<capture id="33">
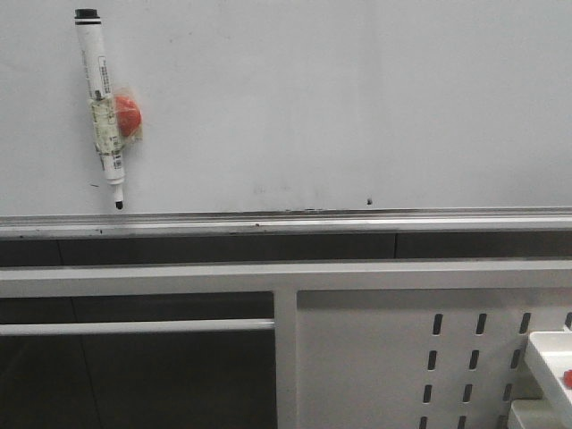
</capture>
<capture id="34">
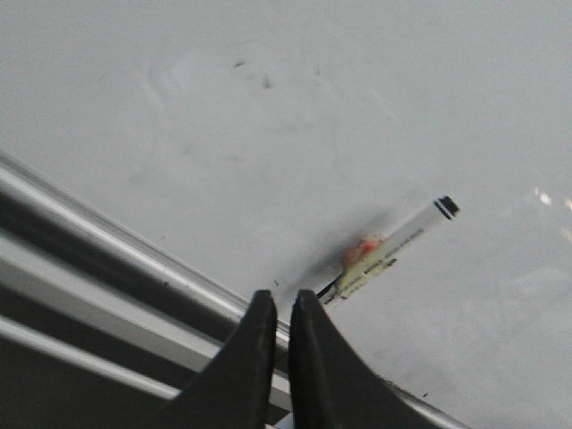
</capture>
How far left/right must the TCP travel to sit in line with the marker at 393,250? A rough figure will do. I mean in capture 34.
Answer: 3 in to the right
